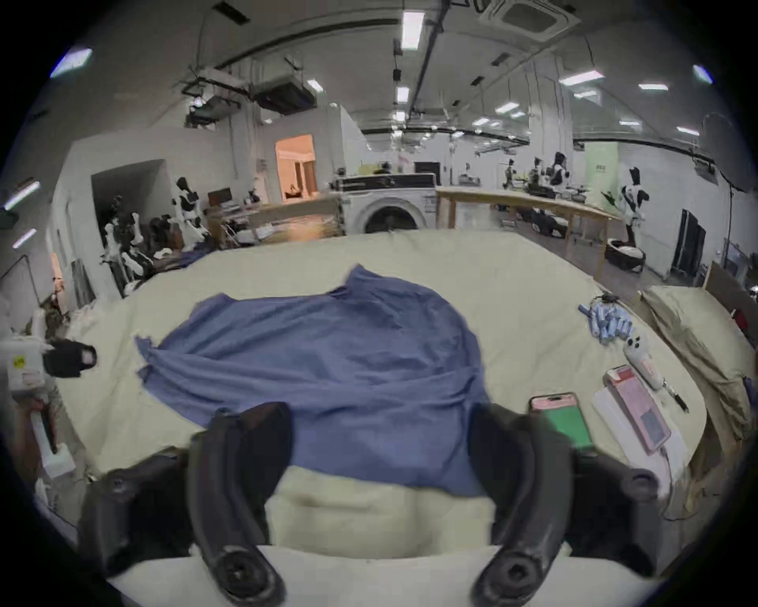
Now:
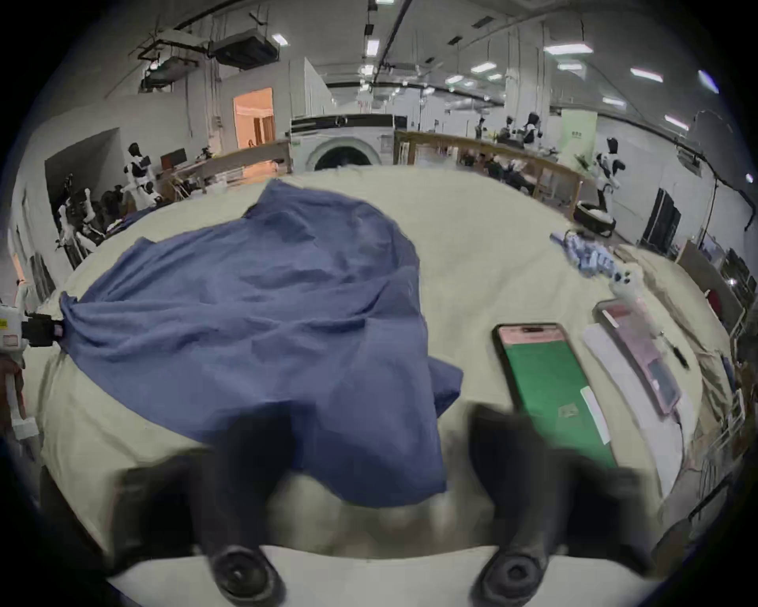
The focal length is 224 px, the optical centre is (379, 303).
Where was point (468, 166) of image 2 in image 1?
[502, 213]
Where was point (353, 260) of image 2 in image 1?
[438, 352]
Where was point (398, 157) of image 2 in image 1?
[440, 214]
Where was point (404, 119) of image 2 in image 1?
[437, 164]
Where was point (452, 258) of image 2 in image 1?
[502, 343]
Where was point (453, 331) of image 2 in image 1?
[504, 403]
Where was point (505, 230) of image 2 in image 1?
[541, 308]
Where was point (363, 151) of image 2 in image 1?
[409, 211]
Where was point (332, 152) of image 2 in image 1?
[380, 211]
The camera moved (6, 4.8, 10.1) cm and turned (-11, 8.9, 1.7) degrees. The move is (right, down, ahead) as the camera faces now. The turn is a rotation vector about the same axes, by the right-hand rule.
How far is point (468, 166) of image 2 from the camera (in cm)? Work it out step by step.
In image 1: (502, 213)
Lens distortion: too large to triangulate
Estimated depth ≈ 496.1 cm
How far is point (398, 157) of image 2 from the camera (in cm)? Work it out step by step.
In image 1: (440, 214)
Lens distortion: too large to triangulate
Estimated depth ≈ 118.2 cm
